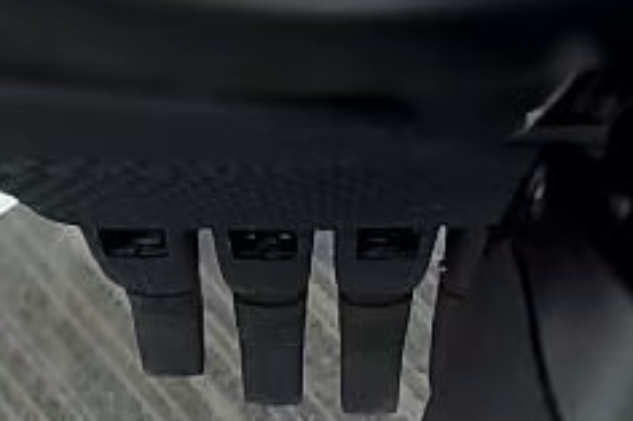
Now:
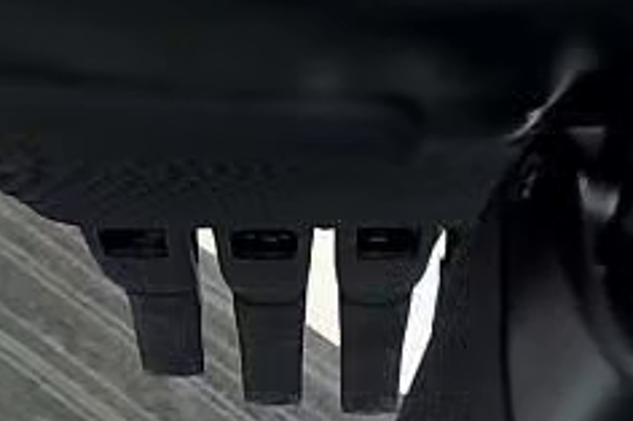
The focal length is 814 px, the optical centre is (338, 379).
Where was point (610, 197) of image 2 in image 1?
on the gripper
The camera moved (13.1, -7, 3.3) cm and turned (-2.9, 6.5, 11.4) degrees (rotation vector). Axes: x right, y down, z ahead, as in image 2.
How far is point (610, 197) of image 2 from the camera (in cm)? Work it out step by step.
Match in image 1: it moves with the camera, so can't triangulate
Depth ≈ 6.5 cm
